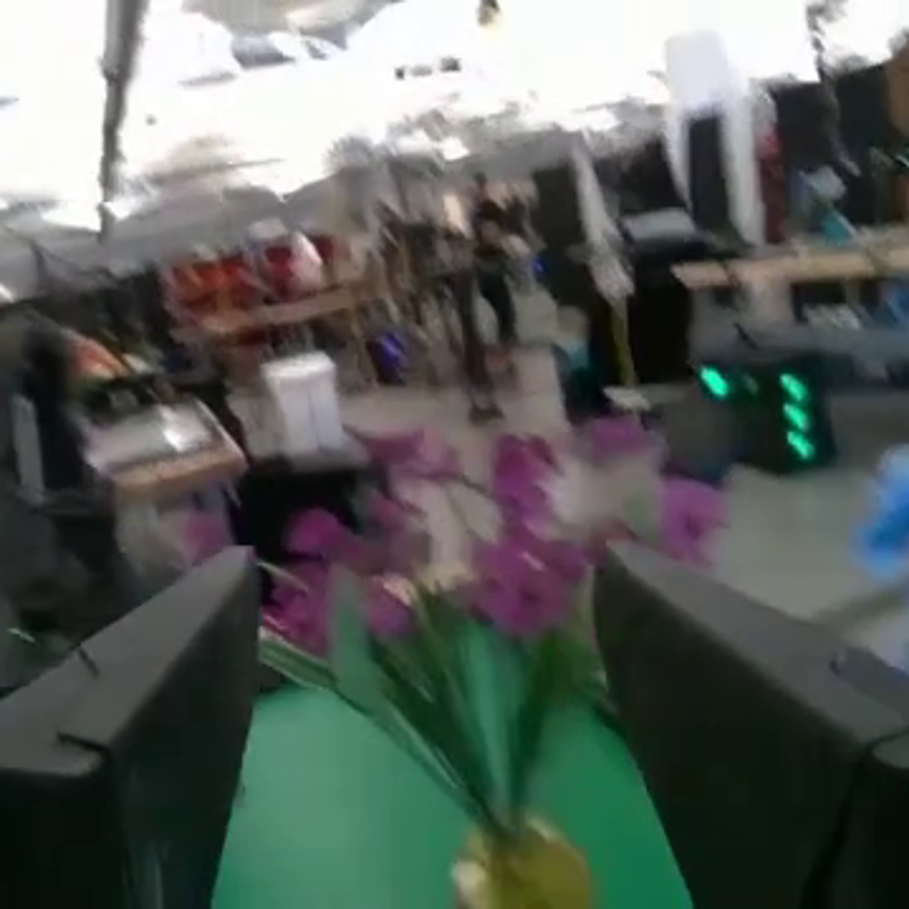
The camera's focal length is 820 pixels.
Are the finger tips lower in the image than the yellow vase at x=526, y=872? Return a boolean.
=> False.
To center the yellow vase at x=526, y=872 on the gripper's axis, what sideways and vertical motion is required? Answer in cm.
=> The sideways and vertical offset from the gripper's axis to the yellow vase at x=526, y=872 is 8.3 centimetres right and 28.7 centimetres down.
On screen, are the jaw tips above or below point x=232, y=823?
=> In the picture, the jaw tips are above point x=232, y=823.
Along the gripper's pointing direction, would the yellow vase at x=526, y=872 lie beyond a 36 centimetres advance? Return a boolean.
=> false
